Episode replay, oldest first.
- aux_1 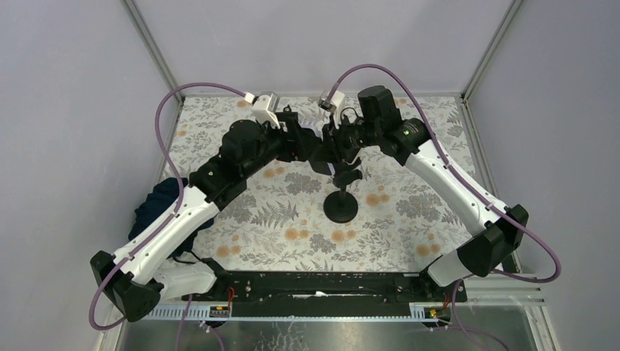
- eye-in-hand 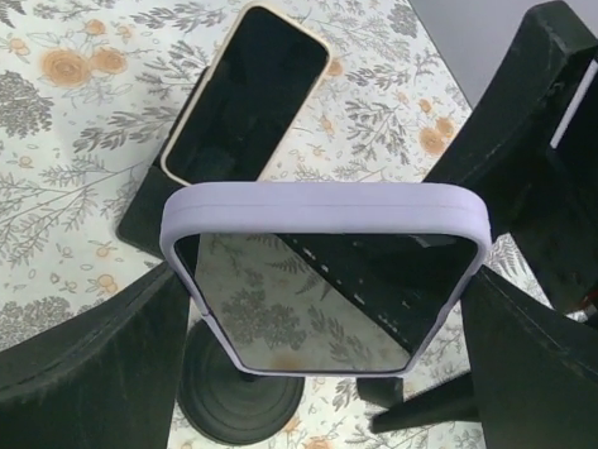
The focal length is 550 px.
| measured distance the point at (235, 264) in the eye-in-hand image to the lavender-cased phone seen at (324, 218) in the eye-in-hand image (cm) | 2.7 |
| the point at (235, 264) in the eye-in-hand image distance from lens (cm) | 12.6 |
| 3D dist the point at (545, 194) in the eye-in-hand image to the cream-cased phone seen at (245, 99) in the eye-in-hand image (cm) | 27.4 |
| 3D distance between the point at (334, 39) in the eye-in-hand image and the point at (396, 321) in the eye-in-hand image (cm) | 58.7 |
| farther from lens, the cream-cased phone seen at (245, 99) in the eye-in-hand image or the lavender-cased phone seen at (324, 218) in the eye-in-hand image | cream-cased phone |
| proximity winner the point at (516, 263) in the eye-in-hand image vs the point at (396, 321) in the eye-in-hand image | point at (396, 321) in the eye-in-hand image |
